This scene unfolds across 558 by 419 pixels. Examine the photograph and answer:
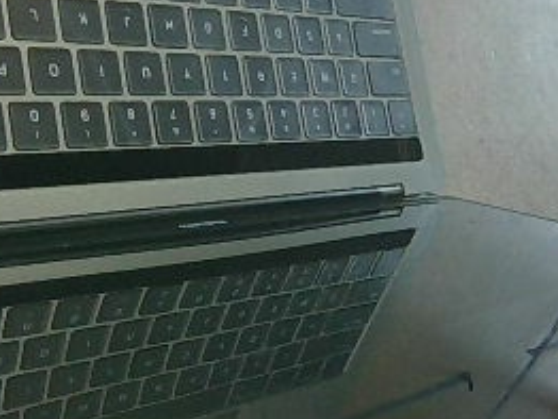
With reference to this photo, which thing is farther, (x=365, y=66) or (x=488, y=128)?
(x=488, y=128)

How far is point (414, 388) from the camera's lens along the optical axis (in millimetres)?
233

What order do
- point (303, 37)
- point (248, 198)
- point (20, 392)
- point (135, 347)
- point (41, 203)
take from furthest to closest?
point (303, 37) → point (248, 198) → point (41, 203) → point (135, 347) → point (20, 392)

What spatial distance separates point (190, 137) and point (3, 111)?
3.00 inches

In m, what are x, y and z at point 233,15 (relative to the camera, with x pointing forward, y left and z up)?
(0.402, 0.019, 0.079)

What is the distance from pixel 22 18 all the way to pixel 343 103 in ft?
0.511

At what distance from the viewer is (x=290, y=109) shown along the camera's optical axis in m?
0.417

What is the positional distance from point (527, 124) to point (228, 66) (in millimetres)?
226

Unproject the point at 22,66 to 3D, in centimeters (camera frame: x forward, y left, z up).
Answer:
(33.4, 8.6, 4.8)

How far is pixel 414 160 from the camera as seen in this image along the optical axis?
466 millimetres

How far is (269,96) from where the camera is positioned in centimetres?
41.1

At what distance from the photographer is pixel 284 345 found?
25.8 centimetres

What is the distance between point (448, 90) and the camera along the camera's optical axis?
0.509 meters

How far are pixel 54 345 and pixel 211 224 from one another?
14.2 centimetres

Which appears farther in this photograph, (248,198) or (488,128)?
(488,128)

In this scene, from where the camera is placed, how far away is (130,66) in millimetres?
363

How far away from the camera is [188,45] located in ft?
1.263

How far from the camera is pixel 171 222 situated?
368mm

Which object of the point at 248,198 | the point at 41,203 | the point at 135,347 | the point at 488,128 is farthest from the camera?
the point at 488,128

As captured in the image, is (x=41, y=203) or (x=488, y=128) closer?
(x=41, y=203)

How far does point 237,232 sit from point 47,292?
104mm

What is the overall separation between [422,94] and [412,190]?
0.166 ft

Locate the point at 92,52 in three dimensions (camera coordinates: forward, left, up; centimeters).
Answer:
(35.4, 6.6, 5.6)
